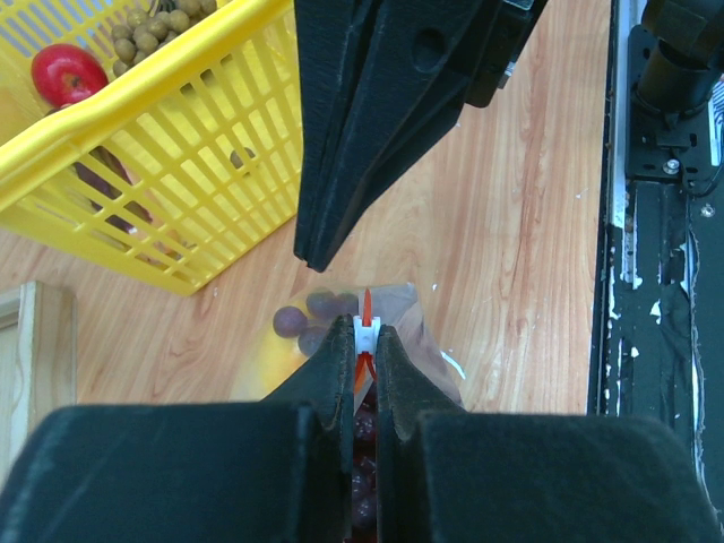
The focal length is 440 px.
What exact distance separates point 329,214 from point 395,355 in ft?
0.163

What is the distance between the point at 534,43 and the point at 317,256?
1.609ft

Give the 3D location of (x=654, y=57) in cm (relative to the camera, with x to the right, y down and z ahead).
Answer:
(26.3, -20.1, 40.2)

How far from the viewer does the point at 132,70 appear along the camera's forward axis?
23.0cm

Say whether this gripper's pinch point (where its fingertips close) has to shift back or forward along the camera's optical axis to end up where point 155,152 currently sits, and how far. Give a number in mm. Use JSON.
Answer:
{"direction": "forward", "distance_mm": 131}

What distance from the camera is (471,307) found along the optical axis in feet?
1.298

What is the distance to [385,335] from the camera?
0.126 m

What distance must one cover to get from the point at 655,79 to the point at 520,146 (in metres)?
0.130

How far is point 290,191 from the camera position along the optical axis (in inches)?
16.47

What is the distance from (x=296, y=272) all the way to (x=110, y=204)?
0.606 ft

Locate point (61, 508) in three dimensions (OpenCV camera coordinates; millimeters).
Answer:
(-20, 15, 29)

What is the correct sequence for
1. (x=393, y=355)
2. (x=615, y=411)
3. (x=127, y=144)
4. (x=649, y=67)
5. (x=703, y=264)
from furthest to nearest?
(x=649, y=67), (x=703, y=264), (x=615, y=411), (x=127, y=144), (x=393, y=355)

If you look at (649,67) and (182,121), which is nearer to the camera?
(182,121)

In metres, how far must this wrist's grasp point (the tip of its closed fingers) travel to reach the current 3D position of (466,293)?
0.267

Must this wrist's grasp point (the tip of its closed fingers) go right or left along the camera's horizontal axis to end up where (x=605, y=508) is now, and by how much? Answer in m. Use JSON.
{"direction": "right", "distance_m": 0.017}

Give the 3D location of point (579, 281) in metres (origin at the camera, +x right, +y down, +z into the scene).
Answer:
(0.186, 0.005, 0.389)

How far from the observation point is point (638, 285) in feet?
1.244

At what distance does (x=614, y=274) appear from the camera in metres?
0.387

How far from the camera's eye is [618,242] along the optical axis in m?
0.397

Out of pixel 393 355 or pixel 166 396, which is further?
pixel 166 396

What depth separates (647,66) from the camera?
0.416 m

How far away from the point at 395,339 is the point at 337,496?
64mm

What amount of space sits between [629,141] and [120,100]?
43.5 centimetres

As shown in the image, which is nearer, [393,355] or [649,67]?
[393,355]

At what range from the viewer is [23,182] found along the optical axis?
0.761 ft

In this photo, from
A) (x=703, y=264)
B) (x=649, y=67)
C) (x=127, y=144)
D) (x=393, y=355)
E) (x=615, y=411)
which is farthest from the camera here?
(x=649, y=67)

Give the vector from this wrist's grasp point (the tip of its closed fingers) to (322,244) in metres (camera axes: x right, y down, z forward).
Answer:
(-0.014, -0.028, -0.007)
